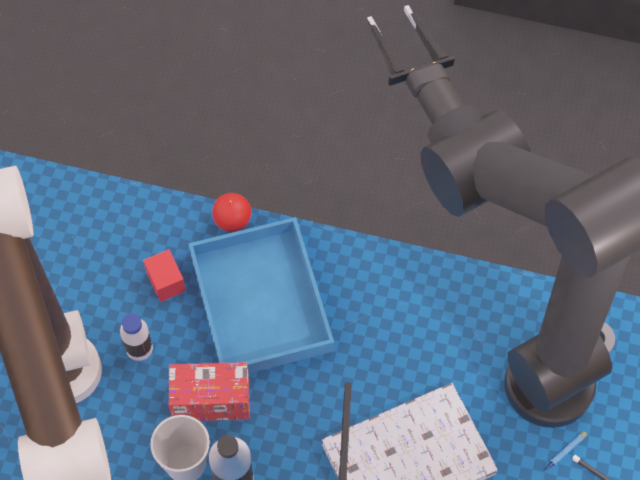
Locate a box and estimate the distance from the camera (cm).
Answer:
[209, 391], 202.9 cm

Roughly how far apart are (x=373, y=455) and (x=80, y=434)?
601 mm

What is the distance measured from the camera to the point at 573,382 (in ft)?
6.498

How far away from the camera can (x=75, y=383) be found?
207.9 cm

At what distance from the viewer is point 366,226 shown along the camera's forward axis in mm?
3143

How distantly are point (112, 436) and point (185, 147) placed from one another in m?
1.270

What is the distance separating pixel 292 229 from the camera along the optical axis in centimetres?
222.7

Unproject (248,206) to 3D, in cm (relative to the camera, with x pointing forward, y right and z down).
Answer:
(220.6, -11.7, -5.5)

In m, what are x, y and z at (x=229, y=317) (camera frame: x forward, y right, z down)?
(2.164, -0.146, 0.125)

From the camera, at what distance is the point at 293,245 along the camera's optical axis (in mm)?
2221

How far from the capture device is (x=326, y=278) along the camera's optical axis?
86.54 inches

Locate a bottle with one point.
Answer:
(136, 337)

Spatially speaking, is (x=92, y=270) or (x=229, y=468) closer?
(x=229, y=468)

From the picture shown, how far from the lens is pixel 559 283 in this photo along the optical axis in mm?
1770

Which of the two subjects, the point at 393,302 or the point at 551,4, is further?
the point at 551,4

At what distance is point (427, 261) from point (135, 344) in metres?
0.498

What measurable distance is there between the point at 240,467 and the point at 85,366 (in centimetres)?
33.0

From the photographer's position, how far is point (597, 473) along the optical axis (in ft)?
6.719

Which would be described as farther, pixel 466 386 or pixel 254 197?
pixel 254 197
